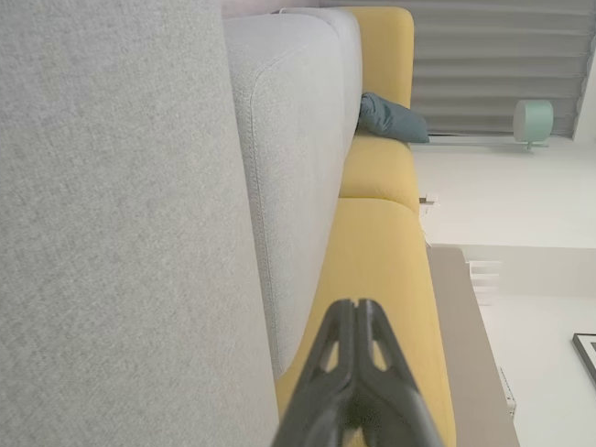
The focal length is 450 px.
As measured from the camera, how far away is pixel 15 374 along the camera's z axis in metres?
0.160

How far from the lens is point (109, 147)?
0.703 feet

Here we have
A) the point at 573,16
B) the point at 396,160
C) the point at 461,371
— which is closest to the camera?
the point at 461,371

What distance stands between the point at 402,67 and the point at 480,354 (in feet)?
6.106

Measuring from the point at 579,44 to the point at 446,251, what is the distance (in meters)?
2.436

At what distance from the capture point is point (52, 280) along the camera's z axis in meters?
0.178

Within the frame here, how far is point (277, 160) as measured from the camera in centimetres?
66.5

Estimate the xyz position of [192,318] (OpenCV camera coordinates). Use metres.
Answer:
(-0.066, 0.060, 0.289)

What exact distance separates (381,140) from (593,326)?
1401 millimetres

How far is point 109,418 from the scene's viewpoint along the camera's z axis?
206mm

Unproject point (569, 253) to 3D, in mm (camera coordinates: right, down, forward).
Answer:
(1260, 130, 1943)

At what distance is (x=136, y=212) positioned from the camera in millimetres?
233

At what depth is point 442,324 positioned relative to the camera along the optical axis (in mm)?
1497

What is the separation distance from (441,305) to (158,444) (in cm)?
149.7

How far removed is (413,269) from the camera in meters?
1.273

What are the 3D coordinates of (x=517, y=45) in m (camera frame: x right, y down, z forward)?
(1.657, -1.351, 3.349)

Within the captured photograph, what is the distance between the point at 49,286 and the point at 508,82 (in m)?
3.904

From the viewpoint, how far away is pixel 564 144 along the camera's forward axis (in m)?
3.457

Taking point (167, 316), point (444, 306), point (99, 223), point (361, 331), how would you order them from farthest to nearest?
point (444, 306) > point (167, 316) > point (99, 223) > point (361, 331)

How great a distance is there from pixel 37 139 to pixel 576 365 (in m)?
1.966

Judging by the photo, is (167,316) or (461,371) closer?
(167,316)

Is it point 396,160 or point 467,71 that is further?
point 467,71

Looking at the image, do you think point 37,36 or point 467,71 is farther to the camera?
point 467,71
